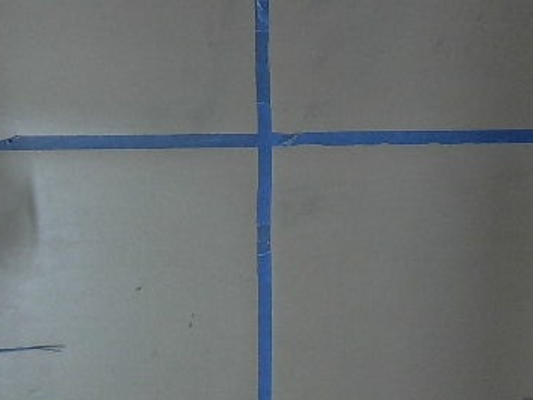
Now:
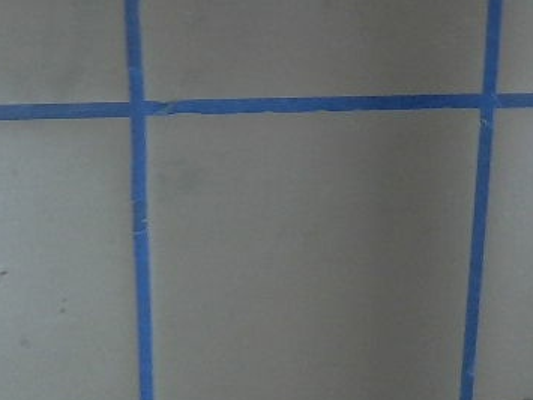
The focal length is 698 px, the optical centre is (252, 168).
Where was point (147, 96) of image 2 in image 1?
[274, 128]
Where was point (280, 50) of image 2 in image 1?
[396, 87]
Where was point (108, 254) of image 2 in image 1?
[233, 273]
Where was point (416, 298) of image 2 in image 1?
[522, 323]
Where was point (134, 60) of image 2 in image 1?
[263, 96]
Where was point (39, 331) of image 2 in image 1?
[168, 344]
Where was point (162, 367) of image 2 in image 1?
[279, 382]
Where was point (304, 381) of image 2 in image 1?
out of view
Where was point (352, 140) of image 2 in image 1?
[462, 171]
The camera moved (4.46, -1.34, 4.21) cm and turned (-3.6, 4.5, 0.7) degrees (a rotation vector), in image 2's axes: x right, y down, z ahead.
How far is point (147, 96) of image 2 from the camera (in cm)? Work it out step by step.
In image 1: (274, 128)
Lens distortion: small
With the camera's turn undone = (274, 128) rotated by (3.6, -4.5, -0.7) degrees = (218, 84)
Shift in x = 218 − 147 = 71 px
Pixels from centre = 218 − 252 = -34 px
Depth = (focal length × move right − pixels from centre × move ahead) / shift = (698 × 4.46 − (-34) × 4.21) / 71 = (3113.08 − (-143.14)) / 71 = 3256.22 / 71 = 45.9 cm
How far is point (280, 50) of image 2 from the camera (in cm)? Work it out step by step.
In image 1: (396, 87)
Lens distortion: small
With the camera's turn undone = (396, 87) rotated by (3.6, -4.5, -0.7) degrees = (339, 42)
Shift in x = 339 − 280 = 59 px
Pixels from centre = 339 − 252 = 87 px
Depth = (focal length × move right − pixels from centre × move ahead) / shift = (698 × 4.46 − 87 × 4.21) / 59 = (3113.08 − 366.27) / 59 = 2746.81 / 59 = 46.6 cm
